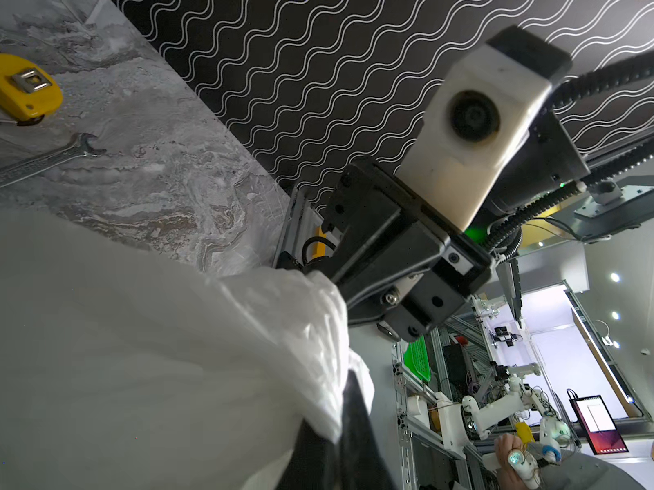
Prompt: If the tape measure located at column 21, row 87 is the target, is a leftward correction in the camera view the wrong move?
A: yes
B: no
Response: B

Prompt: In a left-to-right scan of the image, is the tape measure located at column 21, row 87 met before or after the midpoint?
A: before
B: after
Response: A

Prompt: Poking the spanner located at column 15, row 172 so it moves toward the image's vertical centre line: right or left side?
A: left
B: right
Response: A

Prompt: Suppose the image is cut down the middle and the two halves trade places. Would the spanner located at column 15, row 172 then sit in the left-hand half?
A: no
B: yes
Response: A

